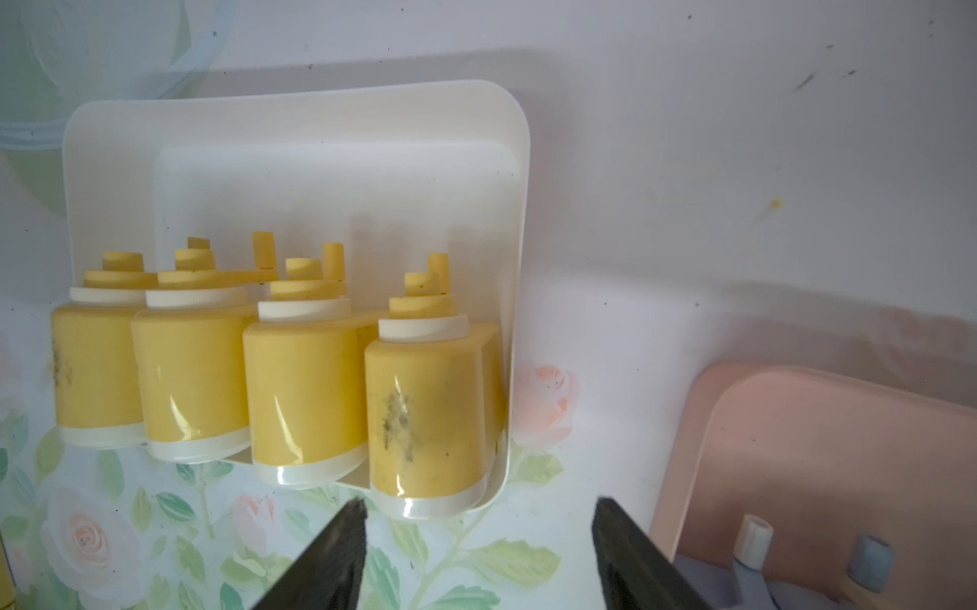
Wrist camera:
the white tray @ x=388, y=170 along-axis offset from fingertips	15.2 cm
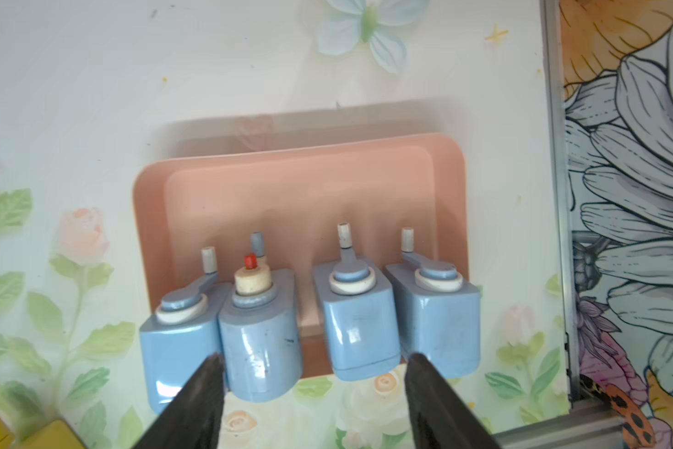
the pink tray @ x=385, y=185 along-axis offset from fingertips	20.3 cm
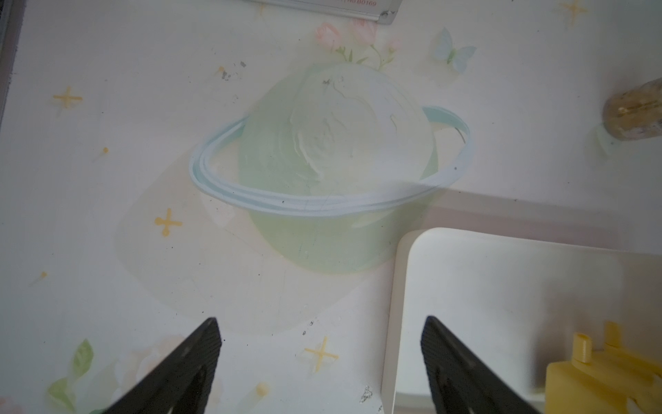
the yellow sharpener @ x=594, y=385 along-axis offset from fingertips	4.7 cm
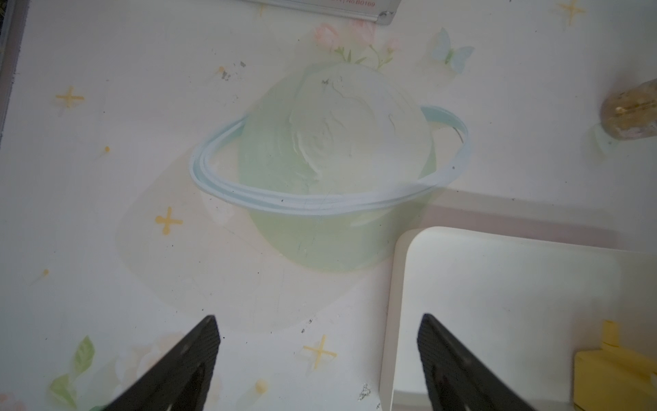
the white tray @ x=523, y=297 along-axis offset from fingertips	10.7 cm
